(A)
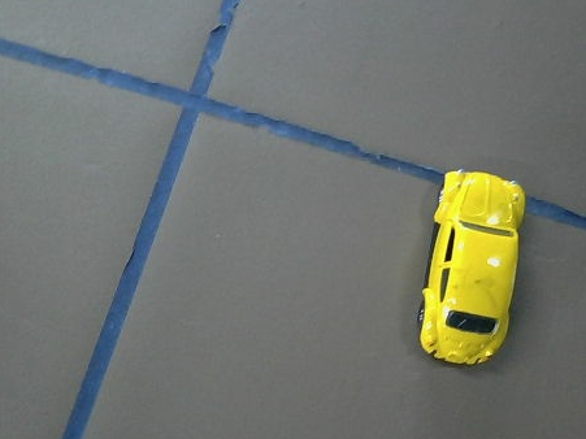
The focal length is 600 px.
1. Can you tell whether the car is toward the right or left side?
right
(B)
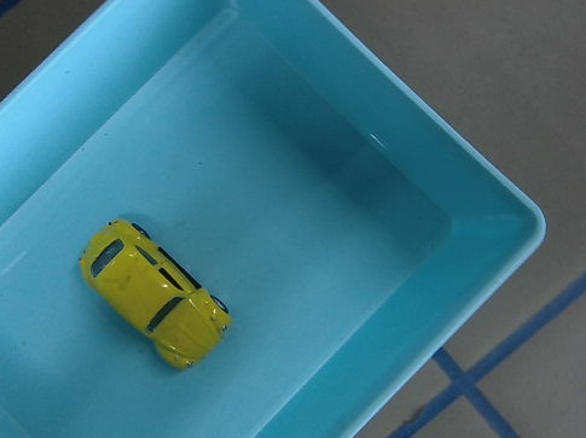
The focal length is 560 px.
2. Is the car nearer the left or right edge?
left
